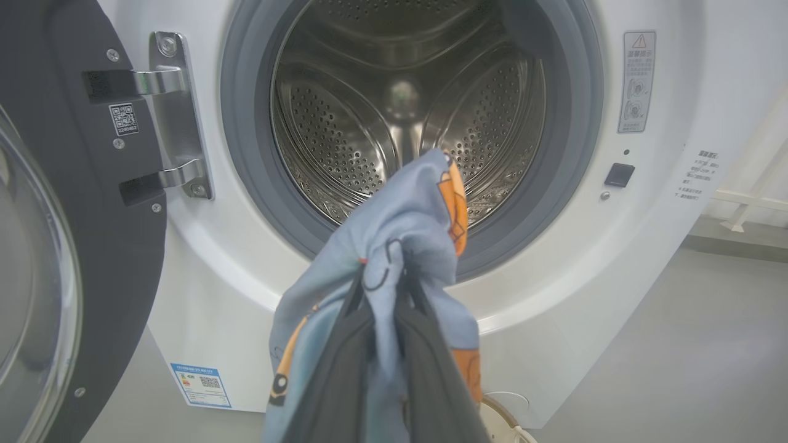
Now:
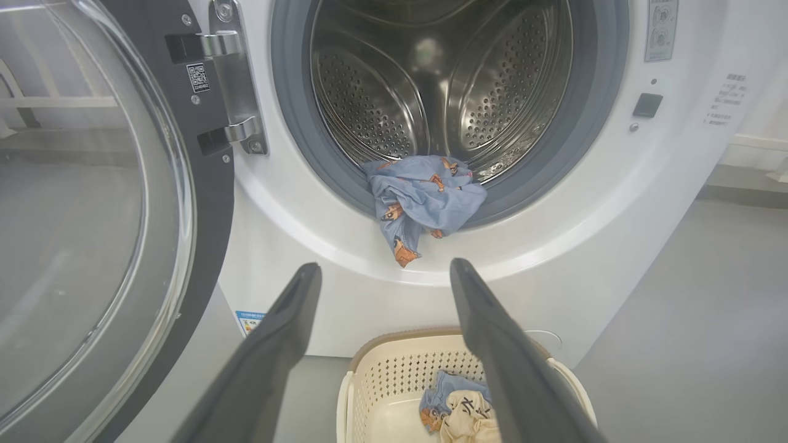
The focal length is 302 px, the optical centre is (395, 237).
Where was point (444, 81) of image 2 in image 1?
[418, 124]
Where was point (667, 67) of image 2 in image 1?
[640, 139]
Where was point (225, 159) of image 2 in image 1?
[155, 208]
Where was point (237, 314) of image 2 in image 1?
[173, 366]
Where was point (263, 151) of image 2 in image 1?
[207, 195]
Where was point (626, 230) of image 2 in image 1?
[596, 296]
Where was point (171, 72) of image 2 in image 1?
[88, 113]
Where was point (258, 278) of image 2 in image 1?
[197, 330]
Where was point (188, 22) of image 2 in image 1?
[115, 58]
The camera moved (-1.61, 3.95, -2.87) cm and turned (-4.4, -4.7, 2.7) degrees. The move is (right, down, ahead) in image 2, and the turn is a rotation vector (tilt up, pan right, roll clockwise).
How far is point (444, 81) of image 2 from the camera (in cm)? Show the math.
Same point in image 1: (418, 124)
Lens distortion: small
With the camera's turn undone = (418, 124) rotated by (4.4, 4.7, -2.7) degrees = (438, 94)
Parallax in y = 94 − 81 = 13 px
Pixels from centre = 94 − 237 = -143 px
Depth = (focal length × move down − pixels from centre × move ahead) ÷ parallax = (302 × 3.95 − (-143) × (-2.87)) ÷ 13 = (1192.9 − 410.41) ÷ 13 = 782.49 ÷ 13 = 60.2 cm
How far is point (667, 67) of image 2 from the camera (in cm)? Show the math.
Same point in image 1: (640, 139)
Lens distortion: too large to triangulate
Depth by eye ≈ 27.1 cm
